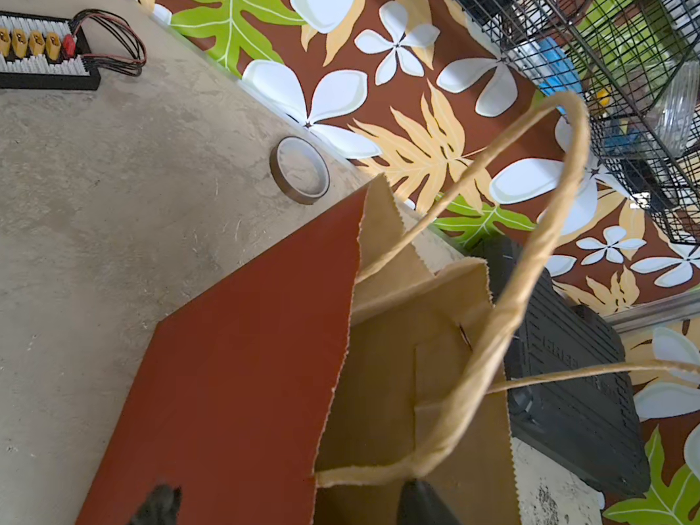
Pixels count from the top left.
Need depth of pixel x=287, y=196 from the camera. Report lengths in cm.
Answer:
Approximately 55.1 cm
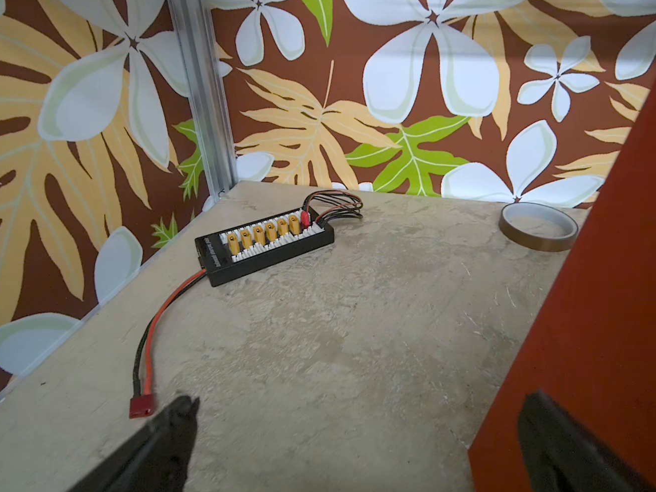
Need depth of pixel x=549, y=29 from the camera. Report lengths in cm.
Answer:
Approximately 36.8 cm
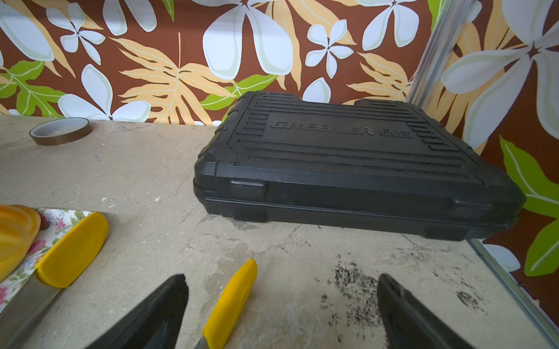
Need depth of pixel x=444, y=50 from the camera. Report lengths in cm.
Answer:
Approximately 37.7 cm
